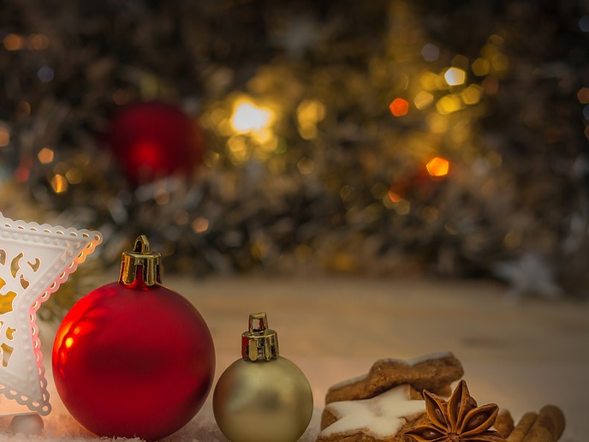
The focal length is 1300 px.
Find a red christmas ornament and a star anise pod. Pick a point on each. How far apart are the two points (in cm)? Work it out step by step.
Red christmas ornament: at (134, 354), depth ≈ 45.3 cm
Star anise pod: at (457, 433), depth ≈ 44.7 cm
Offset across the image ≈ 11.4 cm
Depth offset = 45.3 - 44.7 = 0.6 cm
Total distance = √(offset across the image² + depth offset²) = √(11.4² + 0.6²) = 11.4 cm
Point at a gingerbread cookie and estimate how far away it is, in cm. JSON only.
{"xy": [401, 374], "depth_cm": 47.9}
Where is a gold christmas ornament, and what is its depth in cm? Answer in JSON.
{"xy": [262, 393], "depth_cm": 45.4}
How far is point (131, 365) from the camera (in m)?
0.453
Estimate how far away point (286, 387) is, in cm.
45.6
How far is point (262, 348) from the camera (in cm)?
46.4
